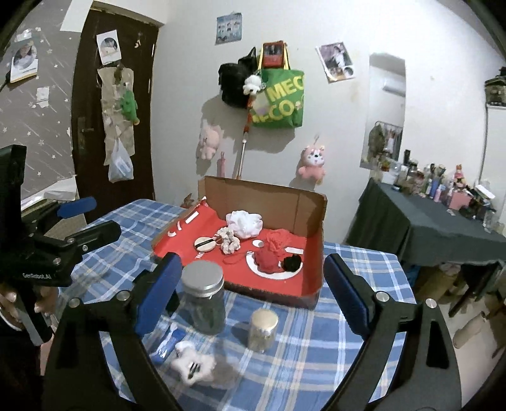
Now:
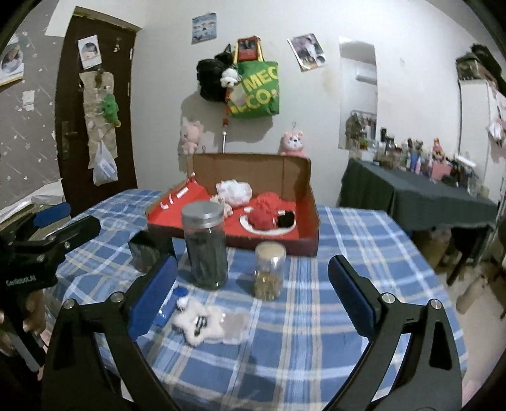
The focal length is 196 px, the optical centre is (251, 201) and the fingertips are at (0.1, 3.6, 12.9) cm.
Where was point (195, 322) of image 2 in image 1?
[190, 367]
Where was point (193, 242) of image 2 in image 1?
[192, 303]
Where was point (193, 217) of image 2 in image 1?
[194, 288]
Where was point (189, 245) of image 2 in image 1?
[189, 303]
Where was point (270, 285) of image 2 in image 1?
[261, 344]
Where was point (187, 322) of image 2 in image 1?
[182, 366]
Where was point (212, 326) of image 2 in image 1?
[204, 372]
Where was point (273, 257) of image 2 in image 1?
[266, 327]
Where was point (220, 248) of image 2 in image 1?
[218, 309]
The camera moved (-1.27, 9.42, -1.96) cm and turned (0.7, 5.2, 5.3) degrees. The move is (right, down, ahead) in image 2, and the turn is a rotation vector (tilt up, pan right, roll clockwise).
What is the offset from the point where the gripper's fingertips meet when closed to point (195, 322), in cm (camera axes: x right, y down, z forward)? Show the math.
In image 1: (190, 367)
Lens distortion: too large to triangulate
Estimated depth ≈ 19.8 cm
Right of the camera ≈ -6.7 cm
Down from the camera ≈ 14.7 cm
From the fingertips = (right, down, depth) − fingertips = (-6.7, 14.7, 19.8) − (0.1, 3.6, 12.9) = (-6.8, 11.1, 6.9) cm
If I closed now, would that point be between the fingertips? no
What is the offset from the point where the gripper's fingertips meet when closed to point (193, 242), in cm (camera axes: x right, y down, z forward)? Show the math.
In image 1: (192, 303)
Lens distortion: too large to triangulate
Estimated depth ≈ 24.0 cm
Right of the camera ≈ -7.4 cm
Down from the camera ≈ 5.3 cm
From the fingertips = (right, down, depth) − fingertips = (-7.4, 5.3, 24.0) − (0.1, 3.6, 12.9) = (-7.5, 1.7, 11.1) cm
If I closed now, would that point be between the fingertips? no
